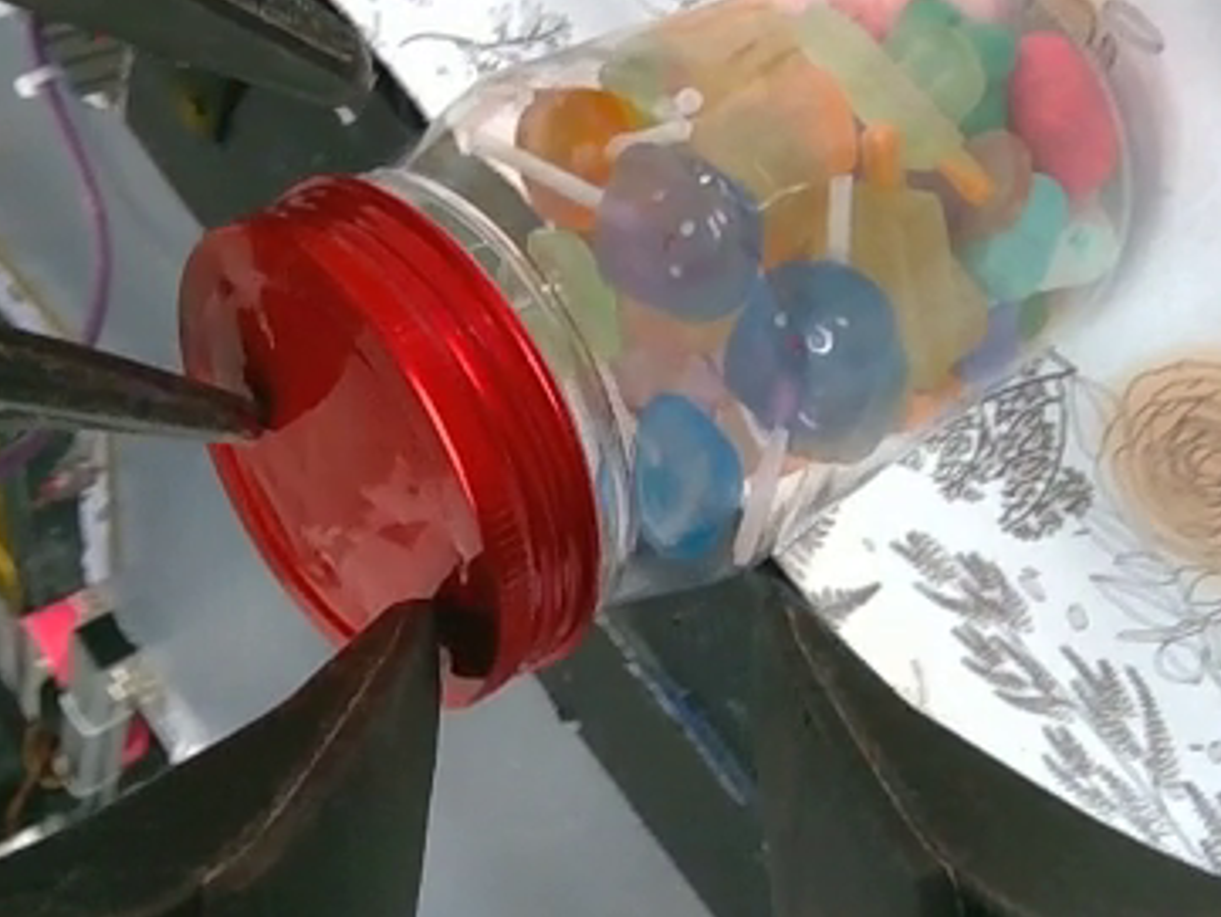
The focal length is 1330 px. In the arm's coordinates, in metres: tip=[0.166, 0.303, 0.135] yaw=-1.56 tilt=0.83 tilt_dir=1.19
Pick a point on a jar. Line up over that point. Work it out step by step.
Jar: at (711, 255)
Spot straight below the gripper: (686, 572)
Error right in the picture: about -0.012 m
Error up in the picture: about 0.032 m
Picture right, in the arm's axes = (cos(yaw), sin(yaw)) = (cos(-1.56), sin(-1.56)) = (0.011, -1.000)
Picture up, in the arm's axes = (-sin(yaw), cos(yaw)) = (1.000, 0.011)
Move = error right * picture right + error up * picture up = -0.012 * (0.011, -1.000) + 0.032 * (1.000, 0.011) = (0.032, 0.012) m
Goal = tip + move = (0.166, 0.303) + (0.032, 0.012) = (0.198, 0.315) m
Length of the move = sqrt(0.032^2 + 0.012^2) = 0.034 m
Lined up before moving (within 0.02 m)? 0.034 >= 0.02, so no
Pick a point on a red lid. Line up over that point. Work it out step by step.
Red lid: at (417, 468)
Spot straight below the gripper: (686, 572)
Error right in the picture: about -0.015 m
Error up in the picture: about 0.020 m
Picture right, in the arm's axes = (cos(yaw), sin(yaw)) = (cos(-1.56), sin(-1.56)) = (0.011, -1.000)
Picture up, in the arm's axes = (-sin(yaw), cos(yaw)) = (1.000, 0.011)
Move = error right * picture right + error up * picture up = -0.015 * (0.011, -1.000) + 0.020 * (1.000, 0.011) = (0.020, 0.015) m
Goal = tip + move = (0.166, 0.303) + (0.020, 0.015) = (0.186, 0.318) m
Length of the move = sqrt(0.020^2 + 0.015^2) = 0.025 m
Lined up before moving (within 0.02 m)? 0.025 >= 0.02, so no
